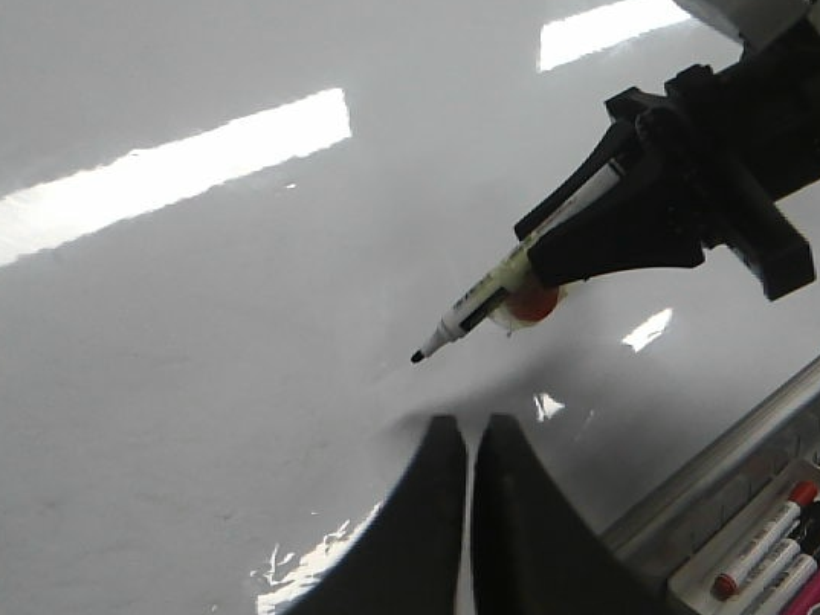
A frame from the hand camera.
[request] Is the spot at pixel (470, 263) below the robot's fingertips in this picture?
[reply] no
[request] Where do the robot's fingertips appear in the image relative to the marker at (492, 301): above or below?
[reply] below
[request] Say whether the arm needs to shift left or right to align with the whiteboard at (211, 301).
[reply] left
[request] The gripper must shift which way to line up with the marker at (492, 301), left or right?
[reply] right
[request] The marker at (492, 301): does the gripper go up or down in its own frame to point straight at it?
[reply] down
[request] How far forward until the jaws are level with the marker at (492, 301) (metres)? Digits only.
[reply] 0.203
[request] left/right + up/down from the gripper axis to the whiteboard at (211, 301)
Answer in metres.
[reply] left 0.120 and down 0.075
